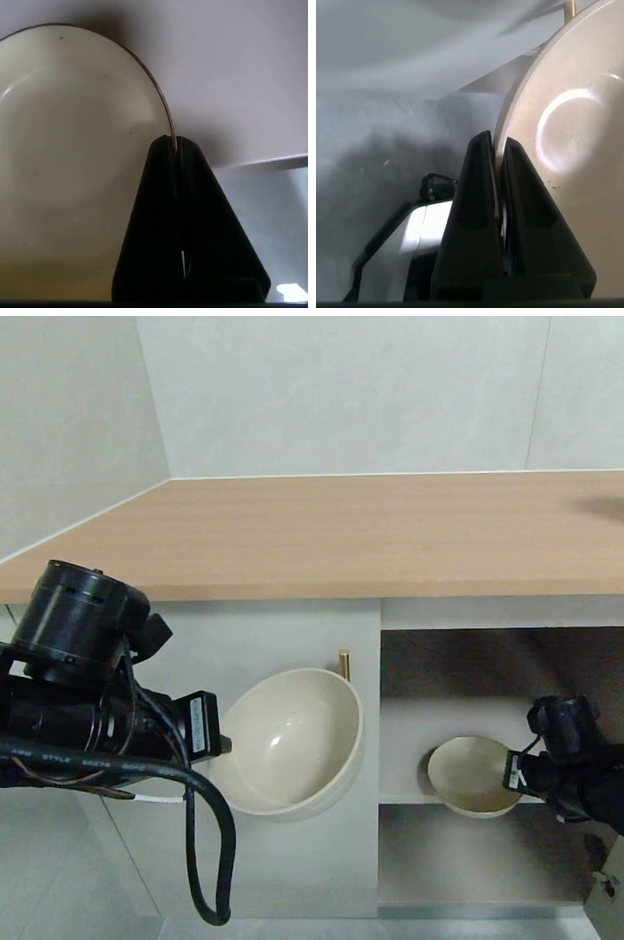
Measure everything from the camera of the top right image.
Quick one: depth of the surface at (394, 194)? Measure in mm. 739
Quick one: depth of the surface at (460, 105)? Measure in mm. 813
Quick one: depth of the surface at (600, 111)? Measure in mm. 175
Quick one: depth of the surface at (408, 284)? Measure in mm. 529
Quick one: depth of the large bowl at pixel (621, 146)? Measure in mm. 182
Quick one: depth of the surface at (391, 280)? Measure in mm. 514
